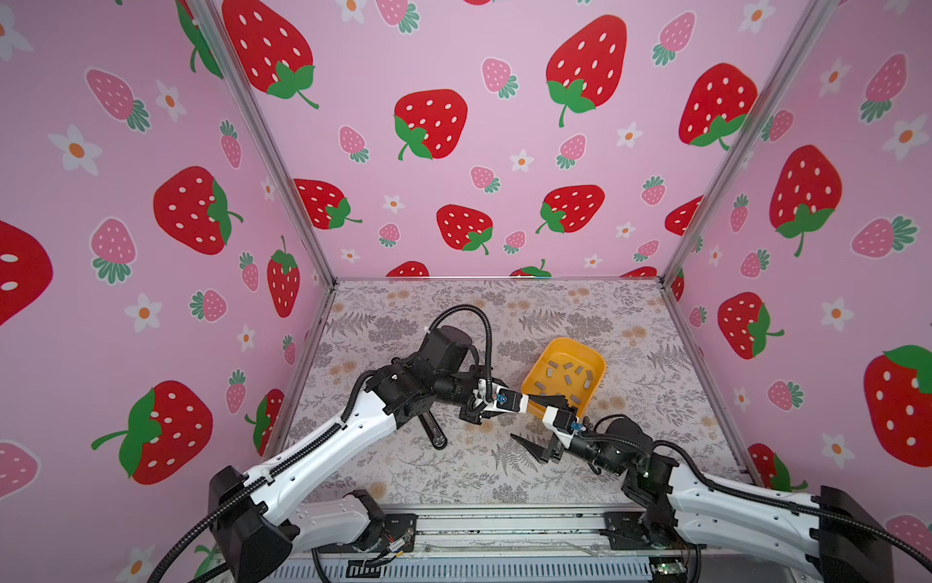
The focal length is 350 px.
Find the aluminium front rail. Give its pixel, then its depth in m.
(570, 542), 0.747 m
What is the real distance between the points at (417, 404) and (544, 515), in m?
0.479
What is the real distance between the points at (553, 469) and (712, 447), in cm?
40.1
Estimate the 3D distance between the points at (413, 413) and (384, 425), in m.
0.046
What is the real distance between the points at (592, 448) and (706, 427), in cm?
46.7
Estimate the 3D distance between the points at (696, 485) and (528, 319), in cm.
65.2
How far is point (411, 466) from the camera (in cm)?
85.0
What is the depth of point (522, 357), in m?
1.040
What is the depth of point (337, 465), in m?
0.466
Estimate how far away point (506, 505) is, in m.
0.801
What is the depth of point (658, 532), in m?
0.649
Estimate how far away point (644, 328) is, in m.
1.110
